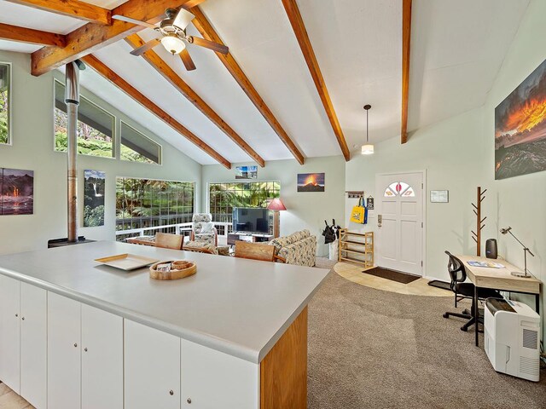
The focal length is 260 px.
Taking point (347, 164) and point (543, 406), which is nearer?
point (543, 406)

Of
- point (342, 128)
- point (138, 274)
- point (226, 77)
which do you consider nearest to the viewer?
point (138, 274)

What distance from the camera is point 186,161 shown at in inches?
314

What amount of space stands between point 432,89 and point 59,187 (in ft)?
22.1

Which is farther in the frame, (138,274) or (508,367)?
(508,367)

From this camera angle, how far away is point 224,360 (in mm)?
971

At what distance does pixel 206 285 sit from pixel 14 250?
16.1ft

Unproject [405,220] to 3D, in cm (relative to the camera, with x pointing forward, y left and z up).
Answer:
(526, -272, -32)

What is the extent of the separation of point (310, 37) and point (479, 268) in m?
3.34

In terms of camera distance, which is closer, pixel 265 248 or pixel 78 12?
pixel 265 248

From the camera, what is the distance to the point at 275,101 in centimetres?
467

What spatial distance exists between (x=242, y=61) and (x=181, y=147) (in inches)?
172

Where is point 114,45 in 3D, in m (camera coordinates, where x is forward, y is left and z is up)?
(4.04, 2.50, 2.51)

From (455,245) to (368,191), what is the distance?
1987 mm

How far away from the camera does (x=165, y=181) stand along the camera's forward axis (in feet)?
24.0

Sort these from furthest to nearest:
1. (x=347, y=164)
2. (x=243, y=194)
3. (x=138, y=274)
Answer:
(x=243, y=194) > (x=347, y=164) > (x=138, y=274)

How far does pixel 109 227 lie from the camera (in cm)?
580

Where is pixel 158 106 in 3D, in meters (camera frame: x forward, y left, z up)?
(5.57, 2.49, 2.12)

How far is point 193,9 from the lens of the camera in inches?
121

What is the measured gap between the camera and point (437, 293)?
4.14 m

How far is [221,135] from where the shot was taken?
643 centimetres

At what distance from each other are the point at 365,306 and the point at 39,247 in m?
5.67

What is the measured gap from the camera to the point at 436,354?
251cm
